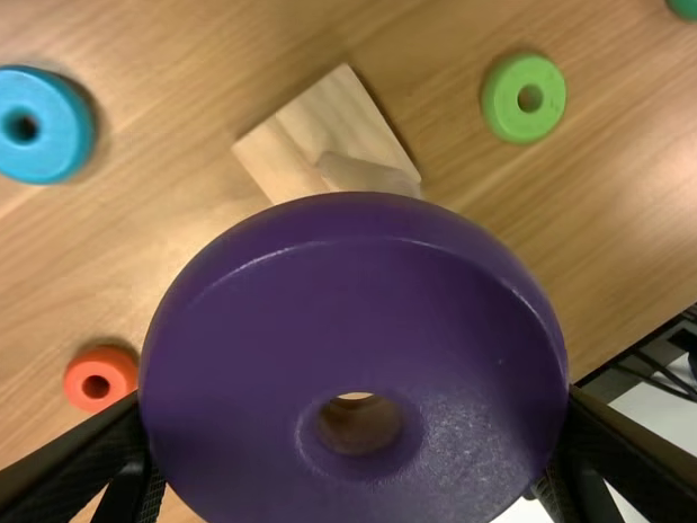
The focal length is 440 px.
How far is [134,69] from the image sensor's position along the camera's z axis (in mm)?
251

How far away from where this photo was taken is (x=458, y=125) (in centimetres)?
28.7

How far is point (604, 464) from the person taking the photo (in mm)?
70

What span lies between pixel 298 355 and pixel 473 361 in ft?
0.091

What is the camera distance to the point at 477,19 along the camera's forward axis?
0.271 meters

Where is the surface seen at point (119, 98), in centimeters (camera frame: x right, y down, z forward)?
(-13.3, -9.5, 25.4)

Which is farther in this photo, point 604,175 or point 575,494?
point 604,175

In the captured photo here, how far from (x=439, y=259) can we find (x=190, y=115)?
0.241 metres

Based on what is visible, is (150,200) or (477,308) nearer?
(477,308)

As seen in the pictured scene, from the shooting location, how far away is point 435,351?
6.9cm

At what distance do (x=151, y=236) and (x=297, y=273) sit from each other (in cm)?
24.4

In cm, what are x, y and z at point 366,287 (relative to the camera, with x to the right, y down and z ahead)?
(0.3, 0.4, 6.6)

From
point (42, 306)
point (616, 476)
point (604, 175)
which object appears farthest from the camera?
point (604, 175)

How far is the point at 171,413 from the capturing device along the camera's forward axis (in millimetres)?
73

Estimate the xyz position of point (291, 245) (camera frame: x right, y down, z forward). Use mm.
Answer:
(-8, -2, 64)

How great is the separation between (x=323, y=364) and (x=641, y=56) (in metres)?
0.338

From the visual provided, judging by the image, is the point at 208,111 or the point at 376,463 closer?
the point at 376,463

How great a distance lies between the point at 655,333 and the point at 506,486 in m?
0.382

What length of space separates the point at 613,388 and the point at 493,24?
306 mm

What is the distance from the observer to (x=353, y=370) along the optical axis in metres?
0.070

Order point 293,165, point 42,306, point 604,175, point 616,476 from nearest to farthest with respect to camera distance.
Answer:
1. point 616,476
2. point 293,165
3. point 42,306
4. point 604,175

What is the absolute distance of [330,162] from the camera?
0.844ft

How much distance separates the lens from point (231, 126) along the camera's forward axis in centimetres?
26.7
